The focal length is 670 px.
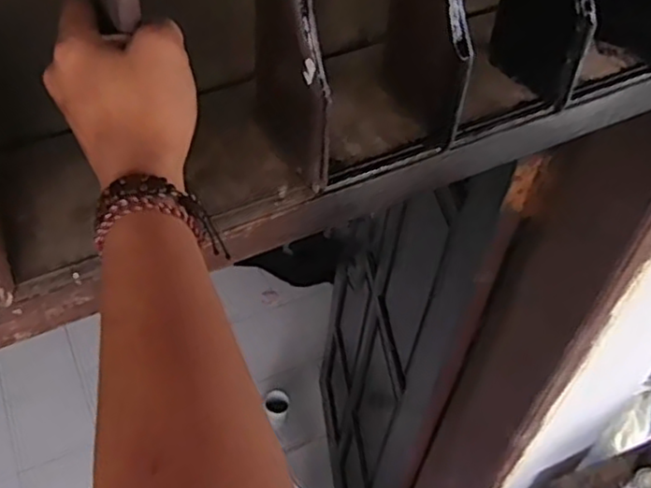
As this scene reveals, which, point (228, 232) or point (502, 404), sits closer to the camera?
point (228, 232)

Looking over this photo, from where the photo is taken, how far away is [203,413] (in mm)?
239

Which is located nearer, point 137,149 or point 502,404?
point 137,149

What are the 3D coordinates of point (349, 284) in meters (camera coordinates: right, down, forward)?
(0.058, 0.112, 1.974)

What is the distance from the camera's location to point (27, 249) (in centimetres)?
37.9

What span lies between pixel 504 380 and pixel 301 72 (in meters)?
1.01

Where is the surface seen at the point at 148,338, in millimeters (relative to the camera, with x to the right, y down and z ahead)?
(-70, 37, 256)

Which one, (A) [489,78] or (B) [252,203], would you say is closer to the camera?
(B) [252,203]

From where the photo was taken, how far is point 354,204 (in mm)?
468

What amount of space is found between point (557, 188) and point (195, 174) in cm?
58.0

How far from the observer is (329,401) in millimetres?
2337

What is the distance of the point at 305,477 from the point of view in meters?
2.31

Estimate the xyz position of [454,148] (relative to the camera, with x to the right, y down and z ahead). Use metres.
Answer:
(0.088, -0.069, 0.490)

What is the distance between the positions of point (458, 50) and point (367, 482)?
5.663ft

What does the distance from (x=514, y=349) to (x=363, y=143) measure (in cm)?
83.4

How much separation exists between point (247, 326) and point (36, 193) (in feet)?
6.84

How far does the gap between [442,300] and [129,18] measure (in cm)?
105.5

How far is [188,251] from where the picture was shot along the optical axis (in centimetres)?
29.2

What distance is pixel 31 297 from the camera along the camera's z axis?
1.214 feet

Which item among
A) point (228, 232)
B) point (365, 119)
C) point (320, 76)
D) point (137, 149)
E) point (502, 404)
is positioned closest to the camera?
point (137, 149)

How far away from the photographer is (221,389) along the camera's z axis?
25.2cm

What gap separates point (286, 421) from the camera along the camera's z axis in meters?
2.35

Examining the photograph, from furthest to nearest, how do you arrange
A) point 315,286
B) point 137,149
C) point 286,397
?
point 315,286, point 286,397, point 137,149
